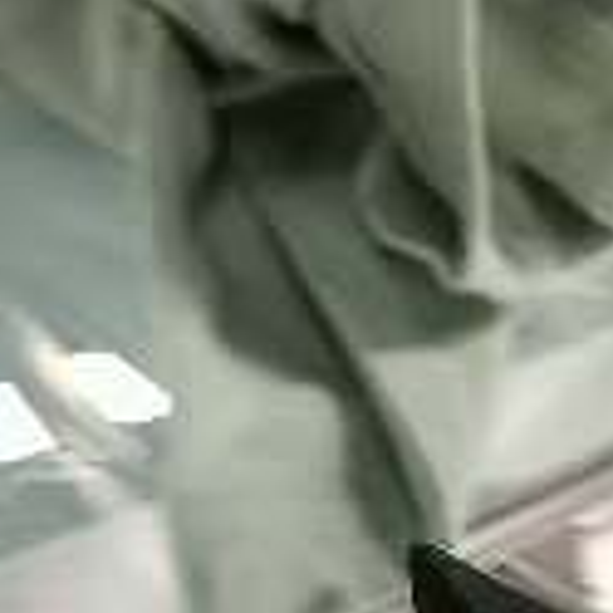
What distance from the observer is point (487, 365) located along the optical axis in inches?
13.27

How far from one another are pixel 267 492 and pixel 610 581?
6.89 inches

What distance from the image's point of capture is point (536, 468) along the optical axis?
0.372m

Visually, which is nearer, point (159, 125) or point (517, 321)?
point (159, 125)

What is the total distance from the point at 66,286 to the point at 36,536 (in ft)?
0.198

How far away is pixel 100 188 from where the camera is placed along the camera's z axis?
24.2cm

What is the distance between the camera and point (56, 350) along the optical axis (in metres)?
0.249

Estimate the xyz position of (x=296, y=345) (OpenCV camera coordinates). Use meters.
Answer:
(-0.002, 0.010, 0.292)

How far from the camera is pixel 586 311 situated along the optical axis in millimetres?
357

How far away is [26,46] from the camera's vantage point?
0.225 m

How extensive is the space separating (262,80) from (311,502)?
11.6cm

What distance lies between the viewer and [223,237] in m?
0.268

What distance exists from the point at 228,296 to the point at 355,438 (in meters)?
0.066

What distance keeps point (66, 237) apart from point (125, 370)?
3.6 cm

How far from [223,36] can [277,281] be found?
61mm

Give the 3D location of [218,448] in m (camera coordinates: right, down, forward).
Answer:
(-0.021, 0.035, 0.287)

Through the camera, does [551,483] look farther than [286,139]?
Yes

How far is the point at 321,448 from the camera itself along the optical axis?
1.013 ft

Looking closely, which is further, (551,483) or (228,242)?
(551,483)

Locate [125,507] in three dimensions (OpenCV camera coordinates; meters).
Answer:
(-0.043, 0.048, 0.275)

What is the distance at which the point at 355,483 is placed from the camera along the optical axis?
0.322m
